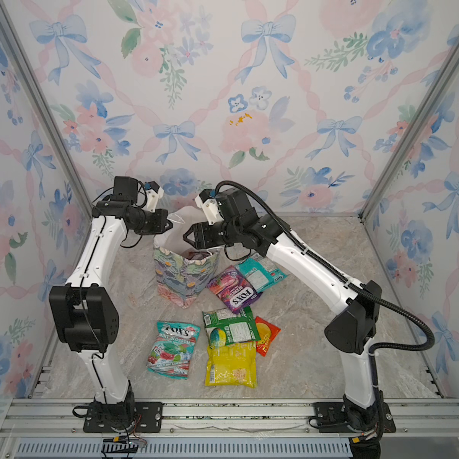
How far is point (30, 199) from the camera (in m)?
0.863
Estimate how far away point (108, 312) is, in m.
0.505
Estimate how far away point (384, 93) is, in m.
0.882
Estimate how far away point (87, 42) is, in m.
0.785
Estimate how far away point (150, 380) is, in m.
0.817
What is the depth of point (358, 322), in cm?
48.4
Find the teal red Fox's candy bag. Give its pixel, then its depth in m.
(169, 356), 0.828 m
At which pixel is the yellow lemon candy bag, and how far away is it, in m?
(234, 364), 0.823 m
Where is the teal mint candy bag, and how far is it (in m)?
(261, 274), 1.008 m
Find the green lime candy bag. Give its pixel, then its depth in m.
(225, 326), 0.881 m
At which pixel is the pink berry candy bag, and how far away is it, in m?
(229, 287), 0.979 m
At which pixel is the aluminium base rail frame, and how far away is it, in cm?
(192, 429), 74.1 cm
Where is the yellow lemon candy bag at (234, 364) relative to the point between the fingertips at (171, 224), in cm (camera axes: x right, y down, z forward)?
18.9, 40.7, -5.7
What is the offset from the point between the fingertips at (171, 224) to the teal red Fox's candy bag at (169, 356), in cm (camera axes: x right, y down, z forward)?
0.2, 38.6, -5.2
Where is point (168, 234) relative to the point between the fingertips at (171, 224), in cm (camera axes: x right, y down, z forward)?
-0.8, 3.0, -1.4
